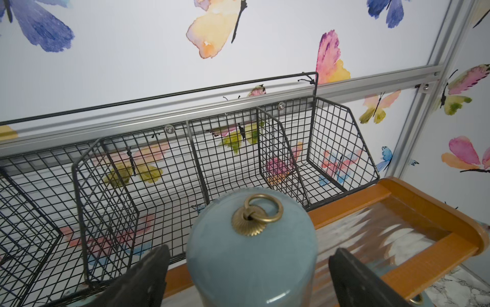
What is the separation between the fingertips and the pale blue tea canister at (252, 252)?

0.5 cm

